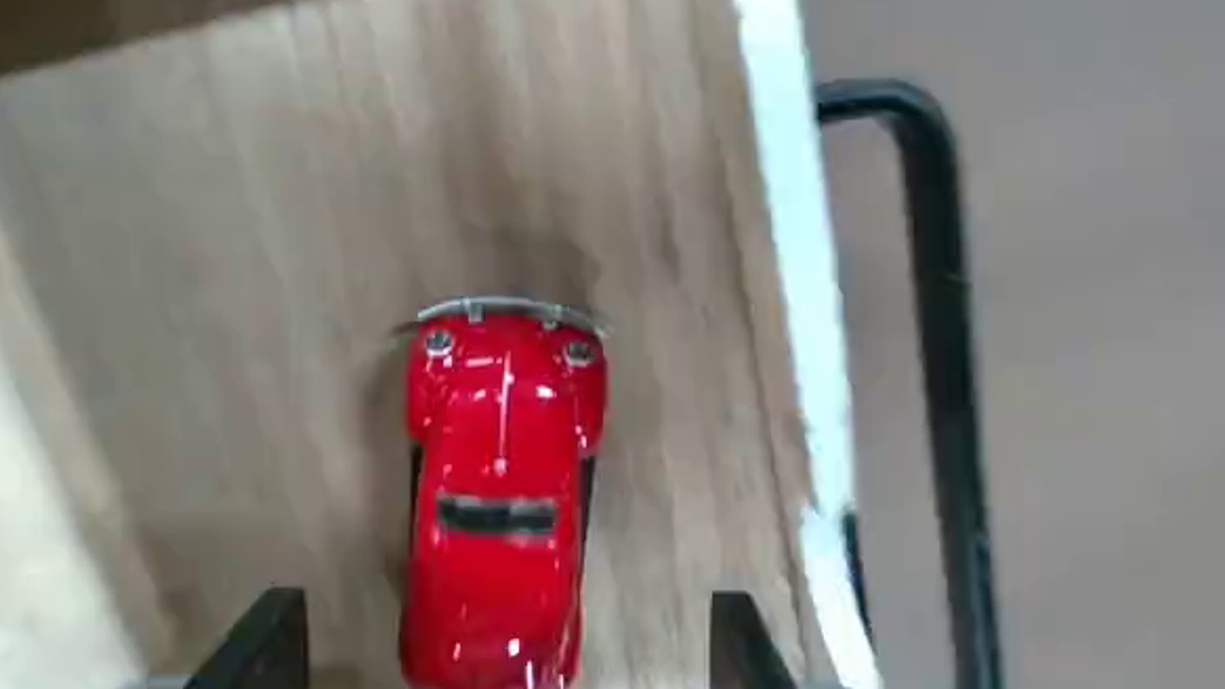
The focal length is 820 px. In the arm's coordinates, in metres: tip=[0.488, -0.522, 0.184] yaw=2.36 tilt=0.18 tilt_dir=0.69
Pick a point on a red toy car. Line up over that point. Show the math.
Red toy car: pixel (501, 528)
Where the gripper would land: (515, 596)
Error right in the picture ≈ -0.003 m
Error up in the picture ≈ 0.013 m
Picture right, in the arm's axes = (cos(yaw), sin(yaw)) = (cos(2.36), sin(2.36)) = (-0.710, 0.704)
Picture up, in the arm's axes = (-sin(yaw), cos(yaw)) = (-0.704, -0.710)
Move = error right * picture right + error up * picture up = -0.003 * (-0.710, 0.704) + 0.013 * (-0.704, -0.710) = (-0.007, -0.011) m
New position = tip + move = (0.488, -0.522) + (-0.007, -0.011) = (0.481, -0.533) m
Distance to move = sqrt((-0.007)^2 + (-0.011)^2) = 0.013 m
Lined up before the move (within 0.02 m)? 0.013 < 0.02, so yes
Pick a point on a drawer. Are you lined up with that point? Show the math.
Drawer: pixel (278, 316)
Where the gripper would land: (515, 596)
Error right in the picture ≈ -0.059 m
Error up in the picture ≈ 0.045 m
Picture right, in the arm's axes = (cos(yaw), sin(yaw)) = (cos(2.36), sin(2.36)) = (-0.710, 0.704)
Picture up, in the arm's axes = (-sin(yaw), cos(yaw)) = (-0.704, -0.710)
Move = error right * picture right + error up * picture up = -0.059 * (-0.710, 0.704) + 0.045 * (-0.704, -0.710) = (0.010, -0.073) m
New position = tip + move = (0.488, -0.522) + (0.010, -0.073) = (0.498, -0.595) m
Distance to move = sqrt(0.010^2 + (-0.073)^2) = 0.074 m
Lined up (within 0.02 m)? 0.074 >= 0.02, so no
